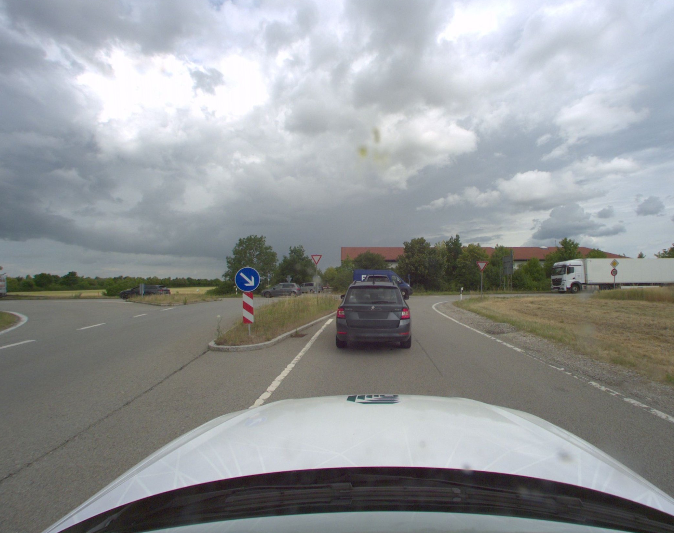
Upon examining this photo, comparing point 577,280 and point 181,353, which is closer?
point 181,353

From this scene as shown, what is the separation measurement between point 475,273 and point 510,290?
23.1 ft

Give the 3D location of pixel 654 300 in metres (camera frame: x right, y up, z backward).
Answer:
(19.16, -2.01, -17.07)

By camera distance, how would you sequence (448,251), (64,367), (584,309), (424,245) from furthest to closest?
(448,251)
(424,245)
(584,309)
(64,367)

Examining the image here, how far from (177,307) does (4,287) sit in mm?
29810

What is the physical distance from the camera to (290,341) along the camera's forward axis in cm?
776

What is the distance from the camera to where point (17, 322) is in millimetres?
14543

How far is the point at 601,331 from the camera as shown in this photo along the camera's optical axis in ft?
28.3

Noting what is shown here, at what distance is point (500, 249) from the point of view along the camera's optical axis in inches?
2031

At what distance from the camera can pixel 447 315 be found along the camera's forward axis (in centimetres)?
1291

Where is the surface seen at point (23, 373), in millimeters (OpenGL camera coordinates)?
(-5343, -1819, -5978)

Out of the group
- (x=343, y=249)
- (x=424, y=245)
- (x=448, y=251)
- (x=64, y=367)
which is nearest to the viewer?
(x=64, y=367)

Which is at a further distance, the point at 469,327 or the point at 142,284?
the point at 142,284

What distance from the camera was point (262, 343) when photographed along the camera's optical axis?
23.1 feet

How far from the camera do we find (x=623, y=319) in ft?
36.0

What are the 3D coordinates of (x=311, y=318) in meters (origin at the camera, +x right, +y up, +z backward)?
(-0.79, -1.73, -10.67)

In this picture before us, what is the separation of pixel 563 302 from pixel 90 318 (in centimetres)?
2475

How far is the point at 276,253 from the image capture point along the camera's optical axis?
48444 millimetres

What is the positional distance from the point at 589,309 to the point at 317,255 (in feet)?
55.3

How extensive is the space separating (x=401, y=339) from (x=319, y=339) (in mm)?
2564

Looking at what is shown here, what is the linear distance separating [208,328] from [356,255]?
56360mm

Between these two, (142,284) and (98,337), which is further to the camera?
(142,284)

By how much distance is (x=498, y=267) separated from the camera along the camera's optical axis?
4755cm
